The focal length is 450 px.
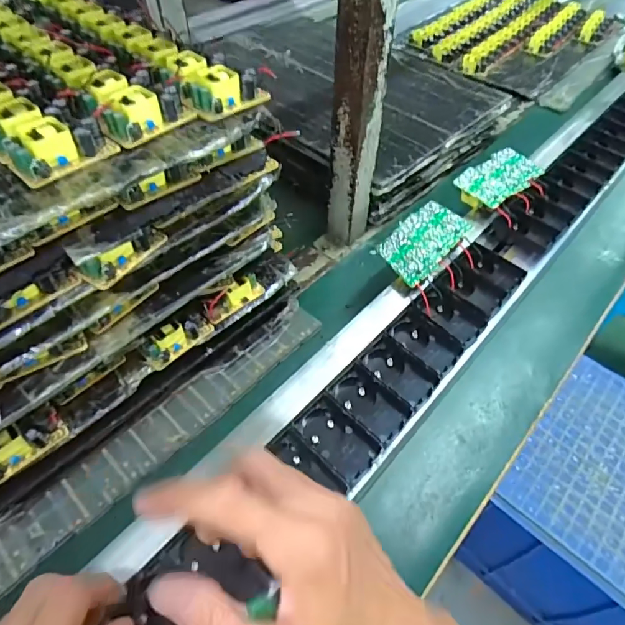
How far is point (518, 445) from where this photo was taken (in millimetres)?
451

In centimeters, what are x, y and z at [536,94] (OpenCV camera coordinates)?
(42.4, -41.3, 82.4)

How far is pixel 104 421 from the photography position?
397mm

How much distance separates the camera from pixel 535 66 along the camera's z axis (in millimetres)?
900

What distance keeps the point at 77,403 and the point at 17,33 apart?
32.0 centimetres

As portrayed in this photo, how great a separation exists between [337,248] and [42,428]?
38.3cm

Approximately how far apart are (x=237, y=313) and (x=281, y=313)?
76mm

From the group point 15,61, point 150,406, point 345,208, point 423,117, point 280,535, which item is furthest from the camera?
point 423,117

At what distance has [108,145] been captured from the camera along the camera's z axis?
1.055 feet

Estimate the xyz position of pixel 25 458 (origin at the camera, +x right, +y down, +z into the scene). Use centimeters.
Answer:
(-22.4, 11.4, 36.5)

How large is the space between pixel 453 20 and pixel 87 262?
102.7 cm

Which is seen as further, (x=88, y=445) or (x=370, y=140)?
(x=370, y=140)

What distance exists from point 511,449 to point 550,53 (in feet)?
2.894

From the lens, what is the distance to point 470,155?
69.4 cm

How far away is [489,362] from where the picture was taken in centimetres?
50.1

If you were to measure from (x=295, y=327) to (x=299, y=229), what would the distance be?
23.3cm

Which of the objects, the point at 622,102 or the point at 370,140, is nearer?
the point at 370,140

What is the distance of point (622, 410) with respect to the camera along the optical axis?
85.7 cm

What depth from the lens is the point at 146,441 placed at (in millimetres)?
435

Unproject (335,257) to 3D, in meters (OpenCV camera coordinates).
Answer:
(0.031, -0.073, 0.591)

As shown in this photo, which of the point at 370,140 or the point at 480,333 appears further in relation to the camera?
the point at 370,140

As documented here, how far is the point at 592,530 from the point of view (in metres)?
0.734

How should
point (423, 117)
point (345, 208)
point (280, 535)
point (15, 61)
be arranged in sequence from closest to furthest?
point (280, 535) < point (15, 61) < point (345, 208) < point (423, 117)
